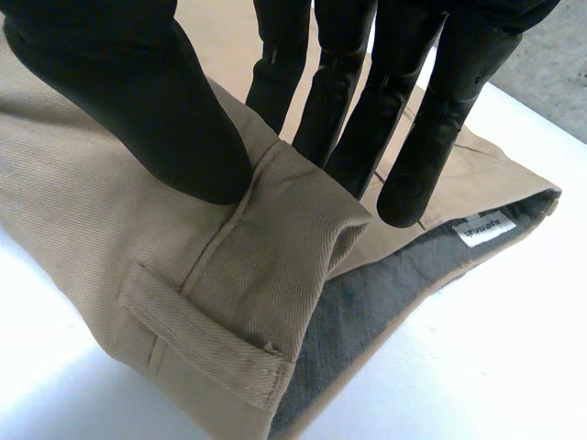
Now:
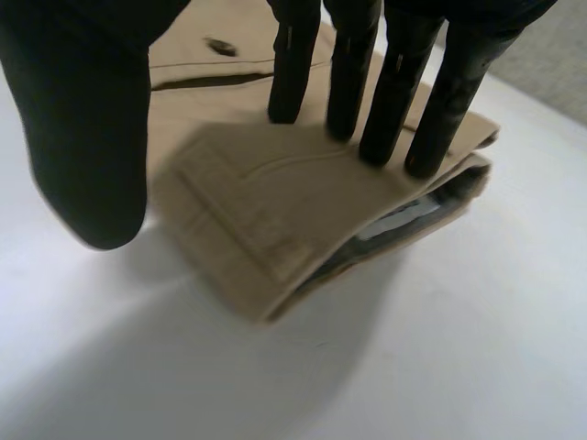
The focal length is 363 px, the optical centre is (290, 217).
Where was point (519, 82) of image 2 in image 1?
[579, 131]
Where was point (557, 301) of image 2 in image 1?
out of view
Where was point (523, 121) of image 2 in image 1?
[582, 172]
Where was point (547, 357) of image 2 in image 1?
out of view
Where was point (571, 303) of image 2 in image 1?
out of view
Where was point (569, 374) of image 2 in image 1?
out of view
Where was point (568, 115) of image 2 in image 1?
out of view
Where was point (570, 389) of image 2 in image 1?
out of view
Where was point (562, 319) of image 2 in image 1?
out of view
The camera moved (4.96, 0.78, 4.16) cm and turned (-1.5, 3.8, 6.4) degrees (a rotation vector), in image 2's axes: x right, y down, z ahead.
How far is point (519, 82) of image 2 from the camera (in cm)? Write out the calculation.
In image 1: (579, 131)
Lens distortion: small
Corrected for the turn = (579, 131) rotated by (1.5, -3.8, -6.4) degrees = (532, 96)
Disparity in y = 96 - 82 = 14 px
Pixels from centre = 96 - 217 = -121 px
Depth = (focal length * move down - pixels from centre * move ahead) / disparity = (363 * 0.78 - (-121) * 4.16) / 14 = (283.14 - (-503.36)) / 14 = 786.5 / 14 = 56.2 cm
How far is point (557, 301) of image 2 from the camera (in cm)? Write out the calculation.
In image 1: out of view, so can't triangulate
Depth: about 18.5 cm
